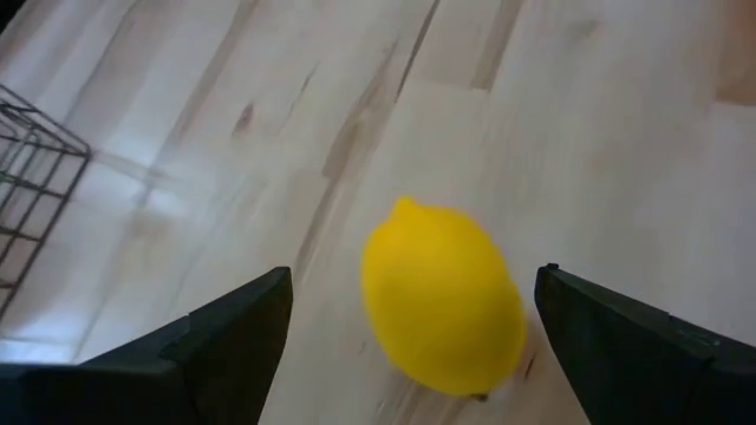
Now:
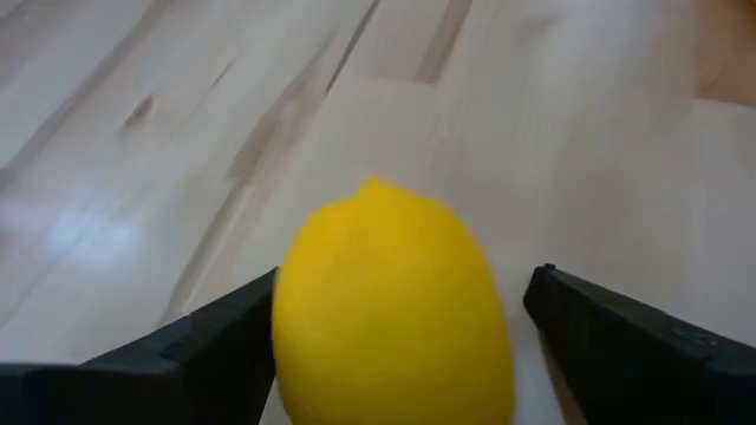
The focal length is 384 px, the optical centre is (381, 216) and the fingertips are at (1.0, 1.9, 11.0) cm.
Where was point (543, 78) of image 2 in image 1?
[582, 82]
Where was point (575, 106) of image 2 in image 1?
[607, 109]
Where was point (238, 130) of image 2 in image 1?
[326, 133]
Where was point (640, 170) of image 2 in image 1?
[655, 169]
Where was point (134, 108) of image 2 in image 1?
[240, 113]
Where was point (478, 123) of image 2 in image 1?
[523, 125]
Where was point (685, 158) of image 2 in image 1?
[695, 158]
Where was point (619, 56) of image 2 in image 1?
[651, 60]
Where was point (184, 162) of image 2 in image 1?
[287, 161]
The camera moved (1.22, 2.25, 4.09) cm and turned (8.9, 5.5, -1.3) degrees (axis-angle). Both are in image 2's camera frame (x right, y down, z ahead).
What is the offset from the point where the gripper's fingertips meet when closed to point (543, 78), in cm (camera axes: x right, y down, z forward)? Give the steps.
Same point in image 1: (582, 82)
Lens distortion: small
With the camera's turn undone = (582, 82) rotated by (-8.9, -5.5, 1.3) degrees = (533, 154)
Parallax in y = 154 − 78 = 76 px
Pixels from centre = 154 − 216 = -62 px
Depth = (focal length × move down − pixels from centre × move ahead) ÷ parallax = (384 × 2.25 − (-62) × 4.09) ÷ 76 = (864 − (-253.58)) ÷ 76 = 1117.58 ÷ 76 = 14.7 cm
Right of the camera = (x − centre x) × depth ÷ focal length = (543 − 381) × 14.7 ÷ 384 = 6.2 cm
Down from the camera = (y − centre y) × depth ÷ focal length = (78 − 216) × 14.7 ÷ 384 = -5.3 cm
From the fingertips = (right, down, depth) − fingertips = (6.2, -5.3, 14.7) − (1.0, 1.9, 11.0) = (5.2, -7.2, 3.7) cm
Between the fingers? no
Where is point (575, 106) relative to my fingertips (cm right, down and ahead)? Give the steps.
Same point in image 1: (607, 109)
Lens distortion: small
With the camera's turn undone = (607, 109) rotated by (-8.9, -5.5, 1.3) degrees = (556, 179)
Parallax in y = 179 − 106 = 73 px
Pixels from centre = 179 − 216 = -37 px
Depth = (focal length × move down − pixels from centre × move ahead) ÷ parallax = (384 × 2.25 − (-37) × 4.09) ÷ 73 = (864 − (-151.33)) ÷ 73 = 1015.33 ÷ 73 = 13.9 cm
Right of the camera = (x − centre x) × depth ÷ focal length = (575 − 381) × 13.9 ÷ 384 = 7.0 cm
Down from the camera = (y − centre y) × depth ÷ focal length = (106 − 216) × 13.9 ÷ 384 = -4.0 cm
From the fingertips = (right, down, depth) − fingertips = (7.0, -4.0, 13.9) − (1.0, 1.9, 11.0) = (6.0, -5.9, 2.9) cm
Between the fingers? no
